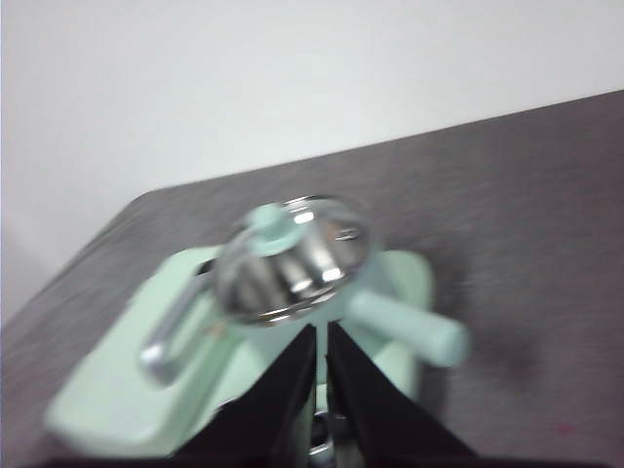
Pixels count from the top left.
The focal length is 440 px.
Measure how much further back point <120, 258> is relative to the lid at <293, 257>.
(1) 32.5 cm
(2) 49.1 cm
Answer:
2
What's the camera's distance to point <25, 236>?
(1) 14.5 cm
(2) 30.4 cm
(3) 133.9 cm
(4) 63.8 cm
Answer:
3
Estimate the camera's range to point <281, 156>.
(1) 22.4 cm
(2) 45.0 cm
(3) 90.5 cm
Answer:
3
